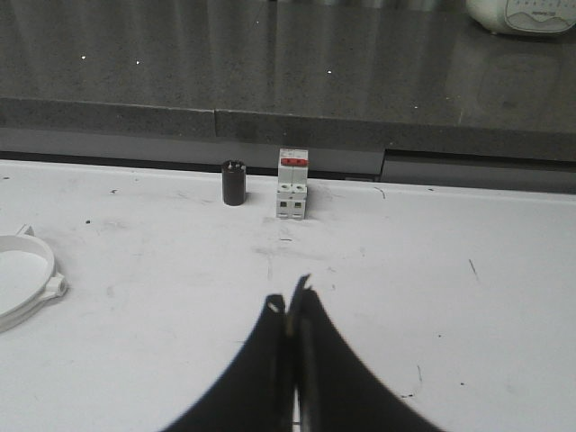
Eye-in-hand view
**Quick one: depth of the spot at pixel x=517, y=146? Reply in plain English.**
That's 22.2 in.

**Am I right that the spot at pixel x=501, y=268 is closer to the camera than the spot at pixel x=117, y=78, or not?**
yes

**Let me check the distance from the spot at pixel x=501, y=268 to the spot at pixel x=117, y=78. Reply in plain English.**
I get 21.8 in.

